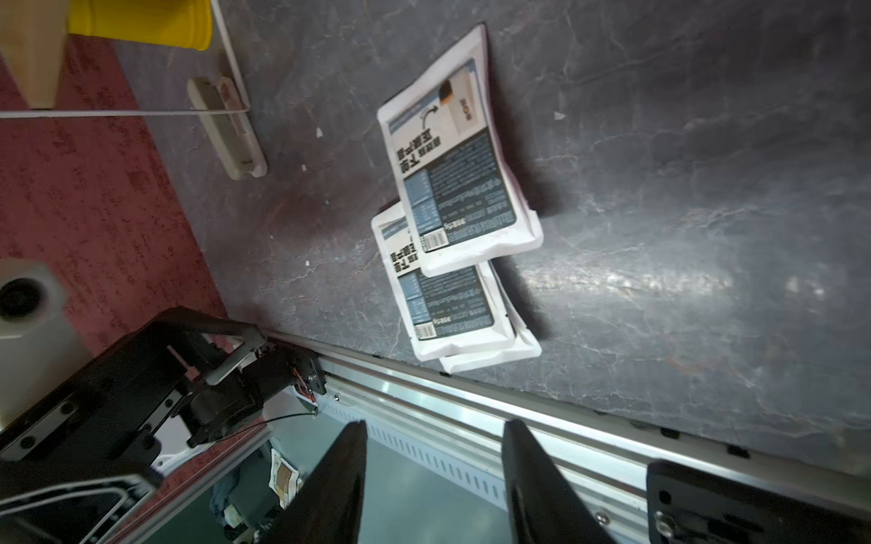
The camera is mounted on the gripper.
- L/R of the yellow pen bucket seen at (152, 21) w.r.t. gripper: Left
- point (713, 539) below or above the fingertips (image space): Below
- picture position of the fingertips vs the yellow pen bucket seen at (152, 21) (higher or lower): Lower
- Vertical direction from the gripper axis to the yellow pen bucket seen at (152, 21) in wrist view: Up
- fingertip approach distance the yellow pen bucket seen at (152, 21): 305 mm
